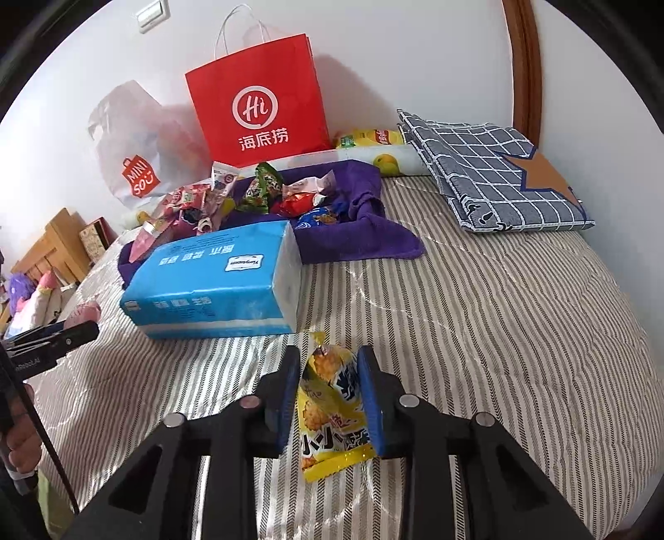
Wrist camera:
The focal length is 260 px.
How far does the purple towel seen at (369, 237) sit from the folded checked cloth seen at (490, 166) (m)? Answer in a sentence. I get 0.261 meters.
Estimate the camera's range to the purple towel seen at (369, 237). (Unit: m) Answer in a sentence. That's 0.231 meters.
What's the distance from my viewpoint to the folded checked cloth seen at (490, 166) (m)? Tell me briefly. Looks like 0.301 meters.
